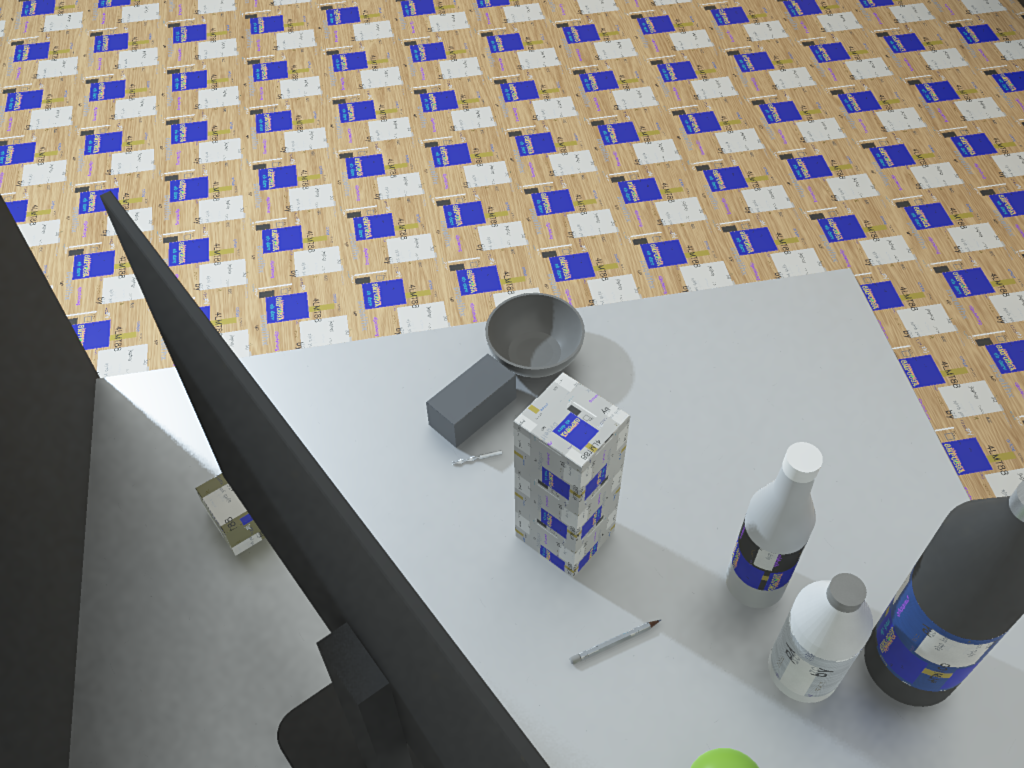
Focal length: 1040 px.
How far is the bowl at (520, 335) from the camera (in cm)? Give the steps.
Actual size ≈ 11.5 cm
Endpoints: (485, 335), (584, 335)
Size in pixels = 584 − 485 = 99 px
Distance = focal length × actual size / size in pixels = 1040 × 11.5 / 99 = 120.8 cm
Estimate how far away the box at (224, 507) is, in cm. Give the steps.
Actual size ≈ 8.0 cm
Endpoints: (207, 481), (250, 546)
Size in pixels = √((250 − 207)² + (546 − 481)²) = 78 px
Distance = focal length × actual size / size in pixels = 1040 × 8.0 / 78 = 106.7 cm
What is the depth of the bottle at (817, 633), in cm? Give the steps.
Actual size ≈ 6.6 cm
Endpoints: (786, 618), (858, 654)
Size in pixels = √((858 − 786)² + (654 − 618)²) = 80 px
Distance = focal length × actual size / size in pixels = 1040 × 6.6 / 80 = 85.8 cm
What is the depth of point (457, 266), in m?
2.340
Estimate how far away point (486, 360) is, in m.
1.170
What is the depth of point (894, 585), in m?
1.049
